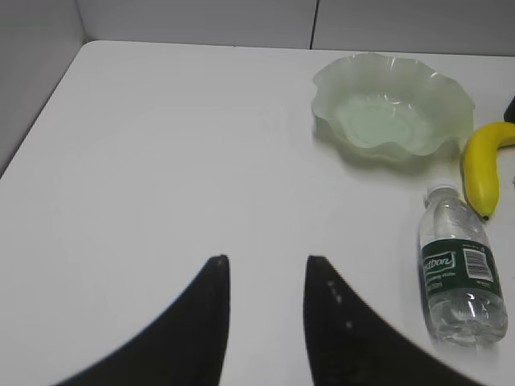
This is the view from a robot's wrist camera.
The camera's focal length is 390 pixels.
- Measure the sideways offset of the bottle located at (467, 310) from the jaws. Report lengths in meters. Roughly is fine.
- Estimate: 0.17 meters right.
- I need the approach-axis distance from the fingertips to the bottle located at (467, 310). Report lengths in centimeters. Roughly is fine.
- Close to 17 centimeters.
